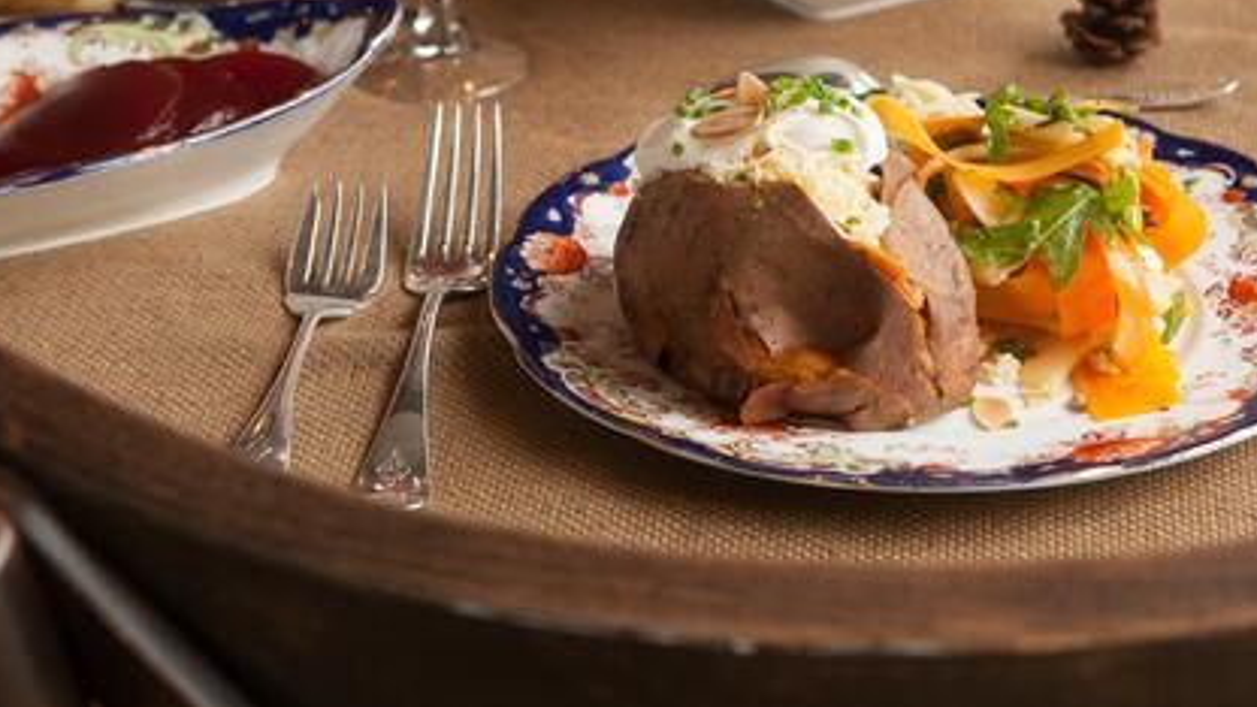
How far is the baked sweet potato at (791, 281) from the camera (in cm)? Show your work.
Opposite edges: (615, 293), (976, 293)
Actual span parallel to the image plane ≈ 13.4 cm
Apparent span = 976 - 615 = 361 px
Focal length ≈ 2410 px
Depth = focal length · actual span / apparent span = 2410 · 13.4 / 361 = 89.5 cm
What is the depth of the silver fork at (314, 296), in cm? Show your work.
Opposite edges: (360, 184), (276, 471)
Actual span parallel to the image plane ≈ 13.2 cm
Apparent span = √((360 - 276)² + (471 - 184)²) = 299 px
Depth = focal length · actual span / apparent span = 2410 · 13.2 / 299 = 106.4 cm
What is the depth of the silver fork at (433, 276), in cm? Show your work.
Opposite edges: (482, 102), (397, 507)
Actual span parallel to the image plane ≈ 18.4 cm
Apparent span = √((482 - 397)² + (507 - 102)²) = 414 px
Depth = focal length · actual span / apparent span = 2410 · 18.4 / 414 = 107.1 cm
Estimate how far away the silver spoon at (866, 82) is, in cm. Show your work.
Opposite edges: (754, 70), (1225, 98)
Actual span parallel to the image plane ≈ 24.3 cm
Apparent span = √((1225 - 754)² + (98 - 70)²) = 472 px
Depth = focal length · actual span / apparent span = 2410 · 24.3 / 472 = 124.1 cm
